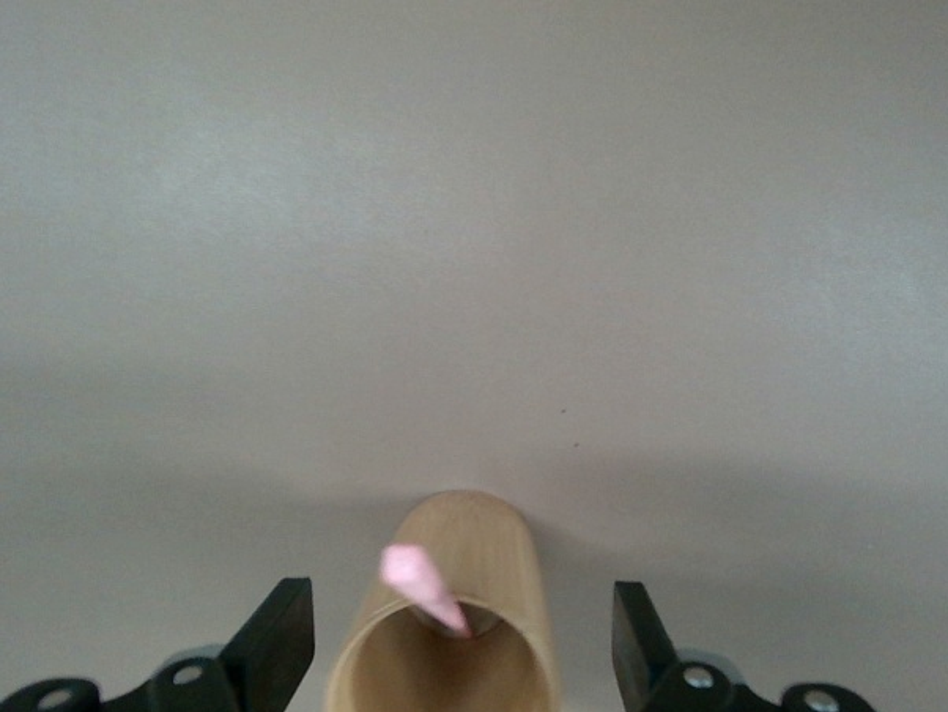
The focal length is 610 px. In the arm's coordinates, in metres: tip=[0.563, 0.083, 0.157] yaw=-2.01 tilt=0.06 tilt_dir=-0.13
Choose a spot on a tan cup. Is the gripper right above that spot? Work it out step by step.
Tan cup: pixel (414, 692)
Spot straight below the gripper: (490, 473)
Offset right in the image ≈ -0.032 m
Offset up in the image ≈ -0.082 m
Image right, in the arm's axes = (cos(yaw), sin(yaw)) = (cos(-2.01), sin(-2.01)) = (-0.425, -0.905)
Image up, in the arm's axes = (-sin(yaw), cos(yaw)) = (0.905, -0.425)
Move = offset right * image right + offset up * image up = -0.032 * (-0.425, -0.905) + (-0.082) * (0.905, -0.425) = (-0.061, 0.064) m
New position = tip + move = (0.563, 0.083) + (-0.061, 0.064) = (0.502, 0.147) m
Distance to move = sqrt((-0.061)^2 + 0.064^2) = 0.088 m
Lined up (within 0.02 m)? 0.088 >= 0.02, so no
